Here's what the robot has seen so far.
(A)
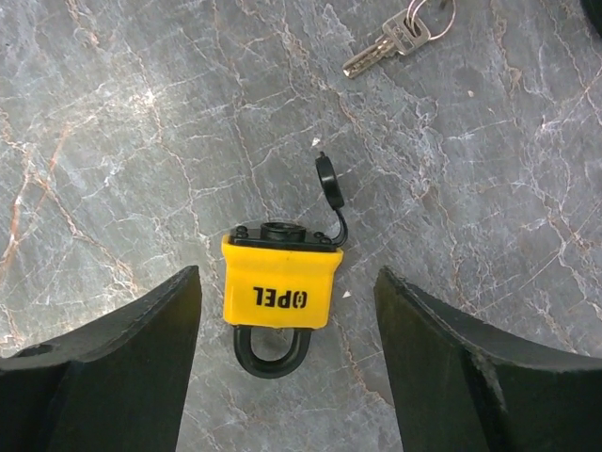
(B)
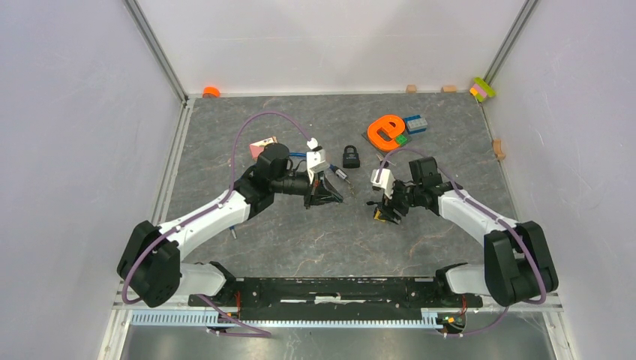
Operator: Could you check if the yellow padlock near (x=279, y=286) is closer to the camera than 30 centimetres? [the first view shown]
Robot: Yes.
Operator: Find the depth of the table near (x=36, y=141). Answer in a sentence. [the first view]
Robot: The z-distance from the camera to the table near (x=36, y=141) is 17.9 centimetres.
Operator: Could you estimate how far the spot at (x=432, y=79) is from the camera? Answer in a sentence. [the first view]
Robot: Seen from the camera, the spot at (x=432, y=79) lies at a depth of 18.8 centimetres.
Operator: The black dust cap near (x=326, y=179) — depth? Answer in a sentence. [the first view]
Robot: Relative to the camera, the black dust cap near (x=326, y=179) sits at a depth of 16.6 centimetres.
